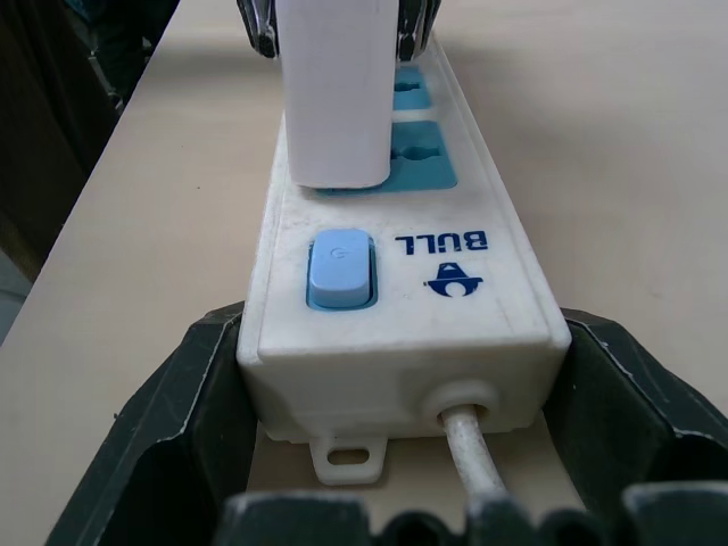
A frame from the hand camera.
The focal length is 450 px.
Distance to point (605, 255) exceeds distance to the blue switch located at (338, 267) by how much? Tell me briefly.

By about 0.046 m.

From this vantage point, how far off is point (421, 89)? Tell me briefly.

Close to 0.133 m.

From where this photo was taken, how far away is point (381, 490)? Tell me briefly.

Estimated at 0.084 m.

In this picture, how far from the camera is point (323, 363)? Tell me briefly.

That's 0.072 m.

